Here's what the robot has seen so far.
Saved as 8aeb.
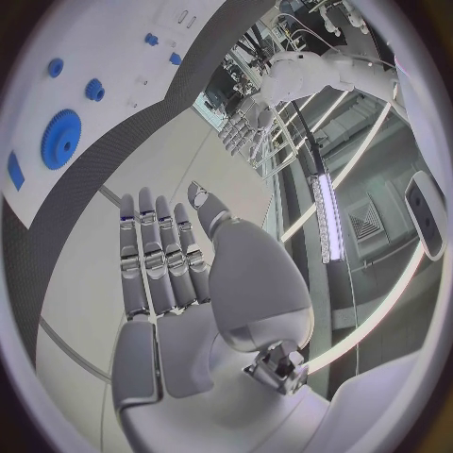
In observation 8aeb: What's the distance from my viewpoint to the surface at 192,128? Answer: 1.139 m
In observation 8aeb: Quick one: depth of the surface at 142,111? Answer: 0.236 m
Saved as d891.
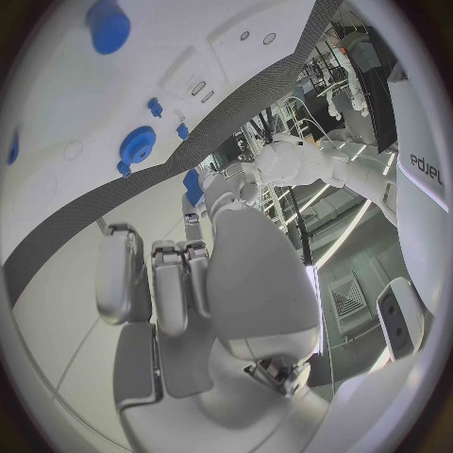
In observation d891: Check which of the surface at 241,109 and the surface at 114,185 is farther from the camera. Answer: The surface at 241,109
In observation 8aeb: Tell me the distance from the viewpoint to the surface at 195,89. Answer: 0.467 m
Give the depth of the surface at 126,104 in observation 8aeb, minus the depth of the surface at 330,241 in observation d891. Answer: -2.274 m
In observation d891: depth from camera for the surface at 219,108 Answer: 0.259 m
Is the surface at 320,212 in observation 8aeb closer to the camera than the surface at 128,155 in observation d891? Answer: No
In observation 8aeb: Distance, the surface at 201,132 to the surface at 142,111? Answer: 1.125 m
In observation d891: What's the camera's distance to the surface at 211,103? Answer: 0.208 m
